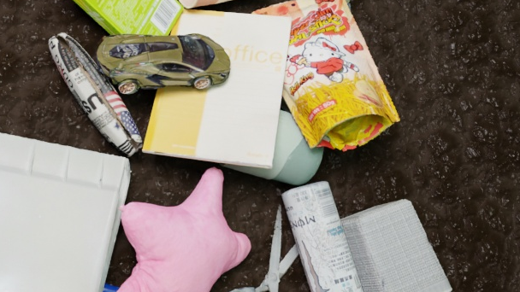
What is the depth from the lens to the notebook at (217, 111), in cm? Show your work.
Edges: (228, 12), (208, 161)
Real span across the line of sight: about 17.5 cm
Span in the image = sqrt((228 - 208)^2 + (161 - 12)^2) = 150 px
Focal length: about 780 px
Depth = focal length * real span / span in the image = 780 * 17.5 / 150 = 91.0 cm
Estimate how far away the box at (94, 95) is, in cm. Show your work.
Edges: (56, 34), (135, 153)
Real span across the line of sight: about 16.3 cm
Span in the image = sqrt((135 - 56)^2 + (153 - 34)^2) = 143 px
Depth = focal length * real span / span in the image = 780 * 16.3 / 143 = 88.9 cm
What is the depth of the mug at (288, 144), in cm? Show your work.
Edges: (230, 169), (290, 113)
Real span across the line of sight: about 9.8 cm
Span in the image = sqrt((290 - 230)^2 + (169 - 113)^2) = 82 px
Depth = focal length * real span / span in the image = 780 * 9.8 / 82 = 93.2 cm
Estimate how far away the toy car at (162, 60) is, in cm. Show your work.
Edges: (98, 63), (230, 63)
Real span across the line of sight: about 14.9 cm
Span in the image = 230 - 98 = 132 px
Depth = focal length * real span / span in the image = 780 * 14.9 / 132 = 88.0 cm
